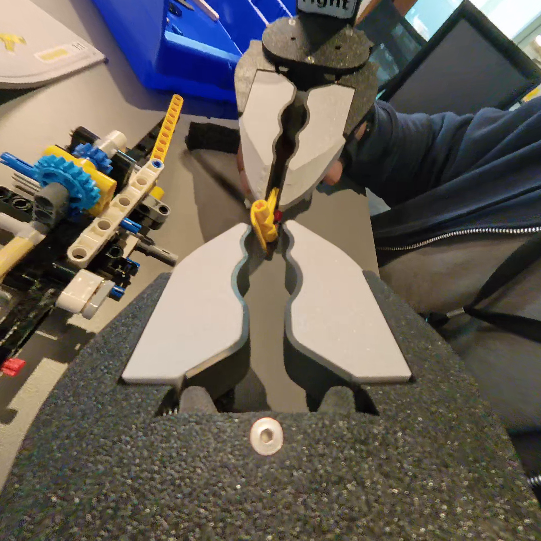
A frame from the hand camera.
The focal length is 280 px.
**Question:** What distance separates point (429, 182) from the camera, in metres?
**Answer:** 0.365 m.

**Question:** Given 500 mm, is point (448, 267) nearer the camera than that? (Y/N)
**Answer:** Y.

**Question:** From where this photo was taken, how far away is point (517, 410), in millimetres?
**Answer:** 209 mm.

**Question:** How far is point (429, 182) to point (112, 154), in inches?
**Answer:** 15.1 in.

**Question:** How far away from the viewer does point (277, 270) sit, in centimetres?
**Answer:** 22.1 cm.

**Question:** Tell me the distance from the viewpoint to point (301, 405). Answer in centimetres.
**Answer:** 18.1 cm.

